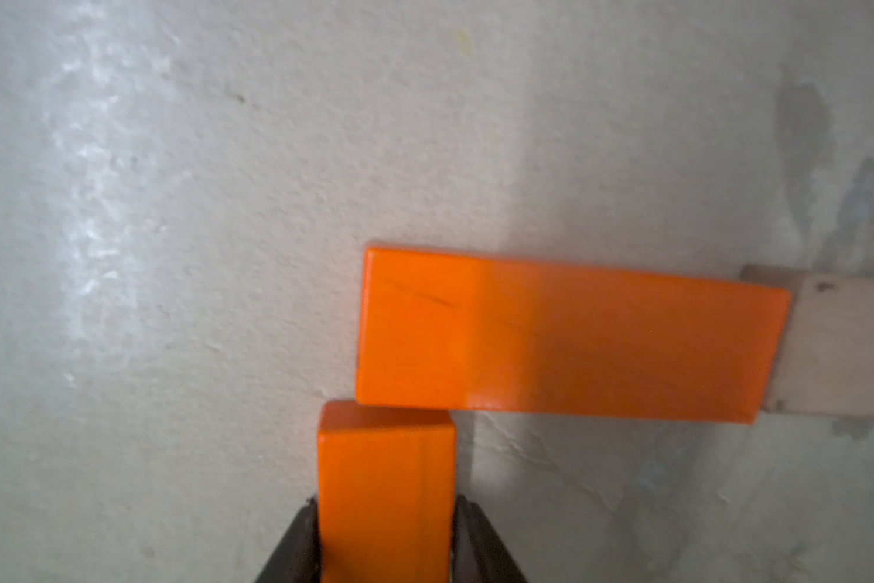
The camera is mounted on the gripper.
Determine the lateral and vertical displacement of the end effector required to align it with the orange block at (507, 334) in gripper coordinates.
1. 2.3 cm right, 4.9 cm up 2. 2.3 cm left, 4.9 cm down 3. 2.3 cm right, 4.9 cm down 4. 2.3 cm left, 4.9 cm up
1
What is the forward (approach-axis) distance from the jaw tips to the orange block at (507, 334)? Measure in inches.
0.2 in
